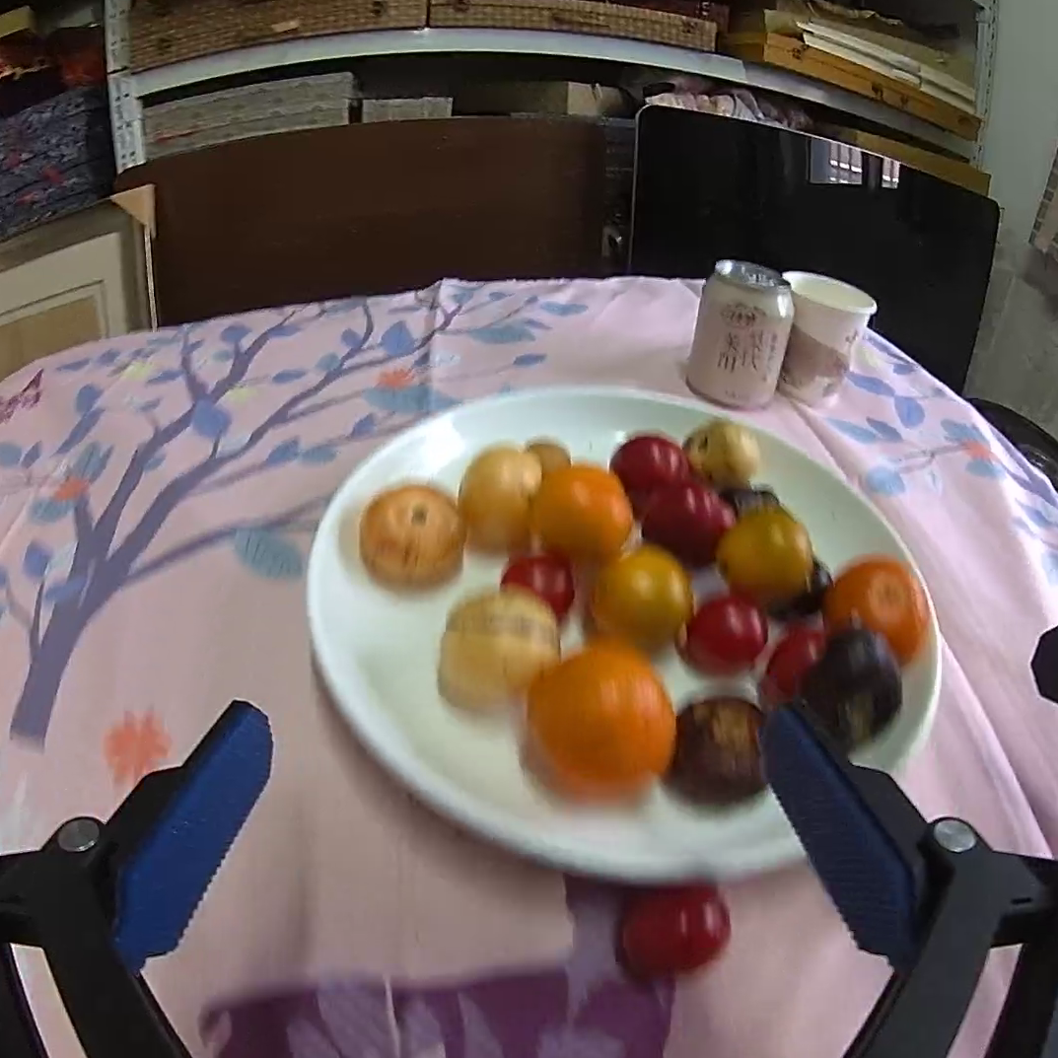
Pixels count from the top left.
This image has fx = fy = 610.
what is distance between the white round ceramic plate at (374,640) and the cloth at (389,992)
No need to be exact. 125 mm
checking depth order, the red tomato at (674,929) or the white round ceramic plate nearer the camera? the red tomato
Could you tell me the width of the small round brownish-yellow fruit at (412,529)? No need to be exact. 42 mm
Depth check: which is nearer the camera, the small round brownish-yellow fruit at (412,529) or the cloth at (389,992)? the cloth
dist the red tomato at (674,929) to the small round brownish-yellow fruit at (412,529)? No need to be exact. 170 mm
